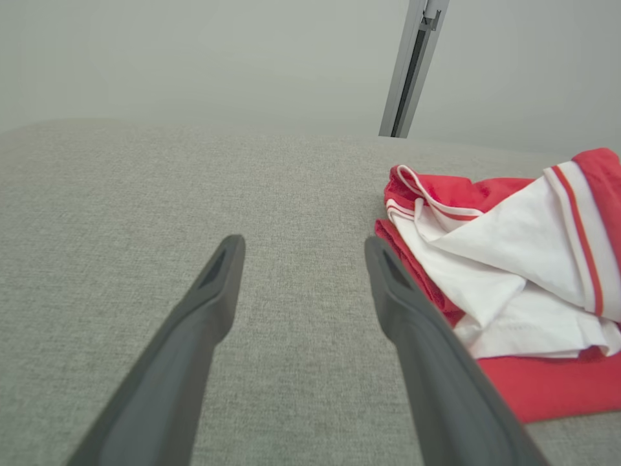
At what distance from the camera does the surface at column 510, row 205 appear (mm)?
181 mm
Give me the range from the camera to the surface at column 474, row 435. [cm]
5 cm
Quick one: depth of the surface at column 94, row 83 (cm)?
64 cm
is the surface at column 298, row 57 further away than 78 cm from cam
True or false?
false
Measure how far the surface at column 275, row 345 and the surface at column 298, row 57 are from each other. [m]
0.60 m
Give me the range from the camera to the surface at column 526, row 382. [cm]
15 cm
